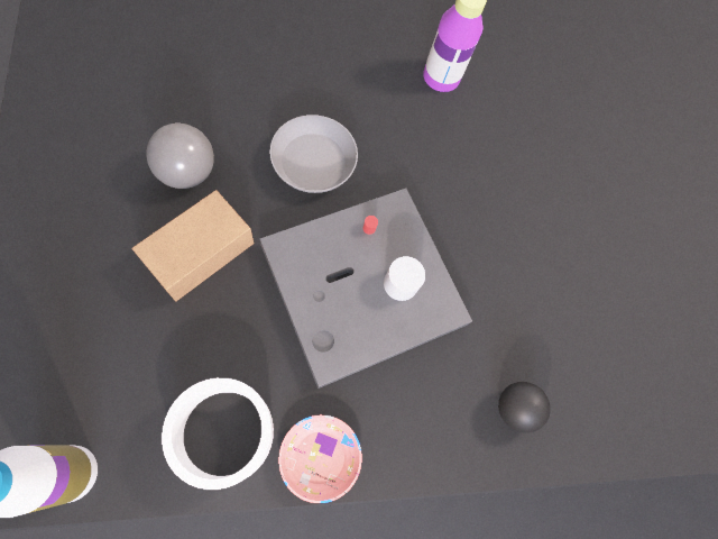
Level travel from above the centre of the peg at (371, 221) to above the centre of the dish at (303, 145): 10.6 centimetres
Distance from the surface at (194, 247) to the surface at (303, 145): 18.0 centimetres
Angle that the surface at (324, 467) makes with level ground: 0°
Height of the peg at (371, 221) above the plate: 1.7 centimetres
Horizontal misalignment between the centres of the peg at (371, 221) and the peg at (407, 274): 6.9 centimetres
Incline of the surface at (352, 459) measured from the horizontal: 49°
